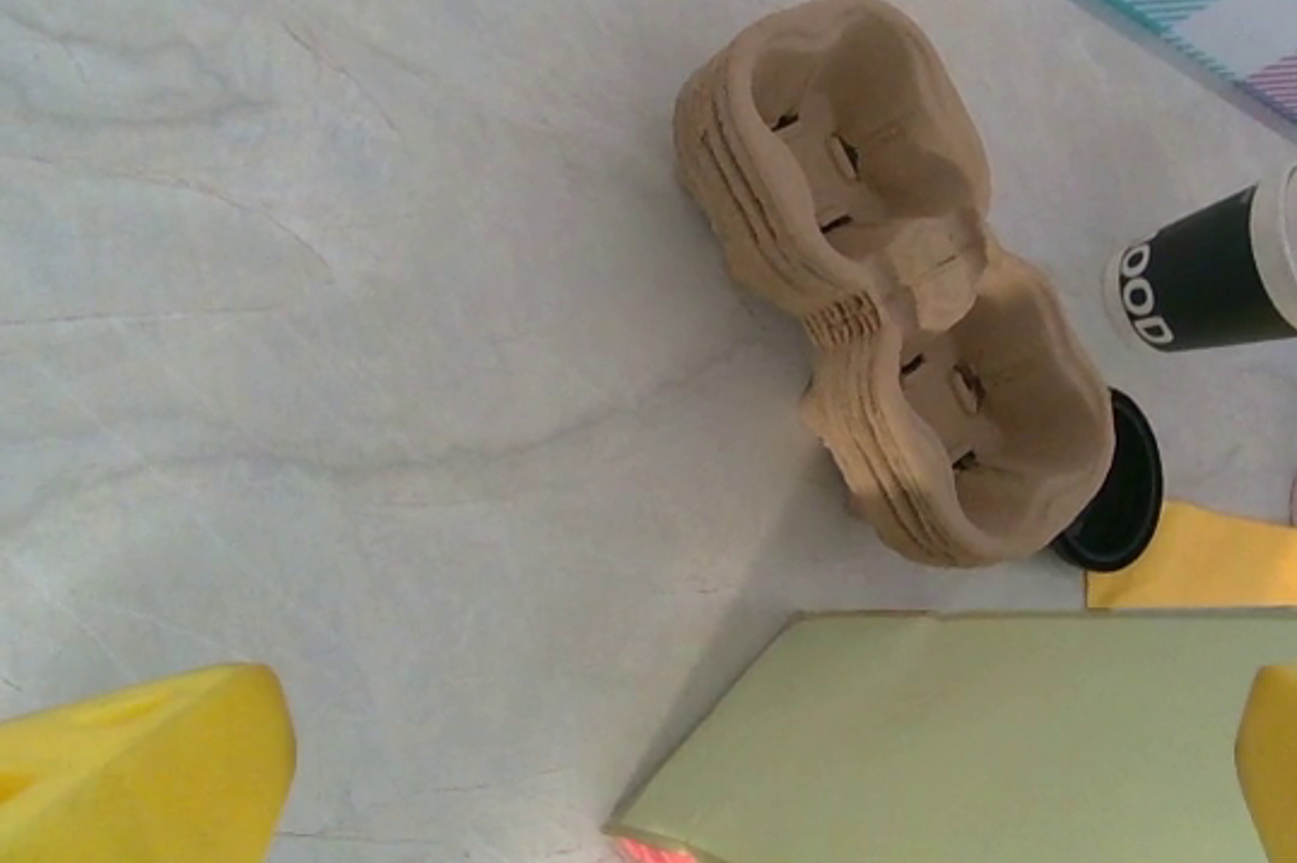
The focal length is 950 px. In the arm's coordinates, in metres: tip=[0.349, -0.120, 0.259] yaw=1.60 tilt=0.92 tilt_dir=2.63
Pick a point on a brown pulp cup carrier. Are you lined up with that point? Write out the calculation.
Brown pulp cup carrier: pixel (828, 141)
Going straight down, the gripper lands at: (316, 673)
Offset right in the picture ≈ 0.159 m
Offset up in the picture ≈ 0.203 m
Picture right, in the arm's axes = (cos(yaw), sin(yaw)) = (cos(1.60), sin(1.60)) = (-0.029, 1.000)
Picture up, in the arm's axes = (-sin(yaw), cos(yaw)) = (-1.000, -0.029)
Move = offset right · picture right + offset up · picture up = 0.159 · (-0.029, 1.000) + 0.203 · (-1.000, -0.029) = (-0.208, 0.153) m
Target = tip + move = (0.349, -0.120) + (-0.208, 0.153) = (0.141, 0.033) m
Length of the move = √((-0.208)² + 0.153²) = 0.258 m
Lined up (within 0.02 m)? 0.258 ≥ 0.02, so no
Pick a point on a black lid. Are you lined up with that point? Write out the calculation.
Black lid: pixel (1112, 531)
Going straight down, the gripper lands at: (316, 673)
Offset right in the picture ≈ 0.348 m
Offset up in the picture ≈ 0.060 m
Picture right, in the arm's axes = (cos(yaw), sin(yaw)) = (cos(1.60), sin(1.60)) = (-0.029, 1.000)
Picture up, in the arm's axes = (-sin(yaw), cos(yaw)) = (-1.000, -0.029)
Move = offset right · picture right + offset up · picture up = 0.348 · (-0.029, 1.000) + 0.060 · (-1.000, -0.029) = (-0.070, 0.346) m
Target = tip + move = (0.349, -0.120) + (-0.070, 0.346) = (0.279, 0.226) m
Length of the move = √((-0.070)² + 0.346²) = 0.353 m
Lined up (within 0.02 m)? 0.353 ≥ 0.02, so no
